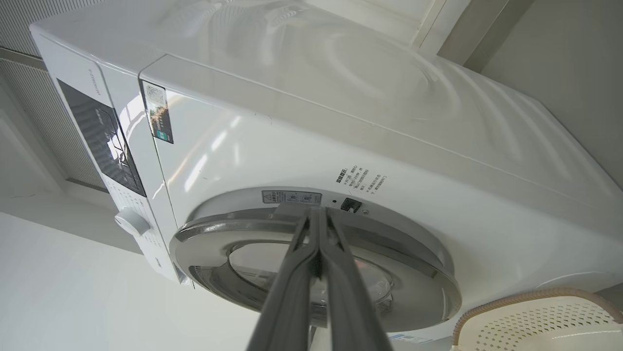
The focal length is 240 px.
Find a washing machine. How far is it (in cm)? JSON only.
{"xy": [258, 112], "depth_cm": 21.1}
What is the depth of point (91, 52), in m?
0.215
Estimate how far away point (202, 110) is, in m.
0.219
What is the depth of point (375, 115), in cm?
24.6
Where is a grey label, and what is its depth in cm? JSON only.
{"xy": [273, 196], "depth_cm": 26.8}
